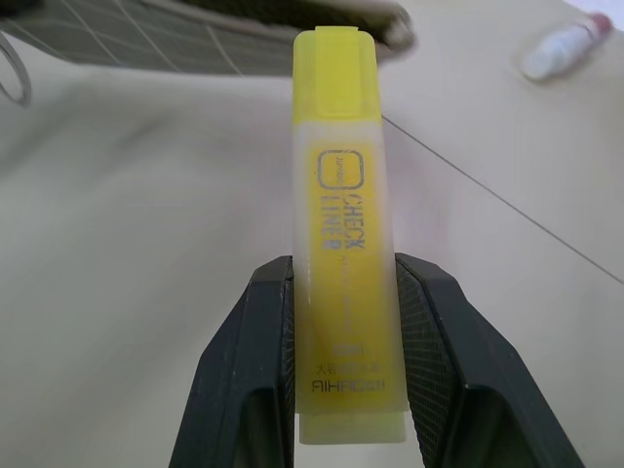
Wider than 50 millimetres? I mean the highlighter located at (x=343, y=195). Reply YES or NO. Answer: NO
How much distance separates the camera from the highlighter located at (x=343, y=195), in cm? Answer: Approximately 9.3 centimetres
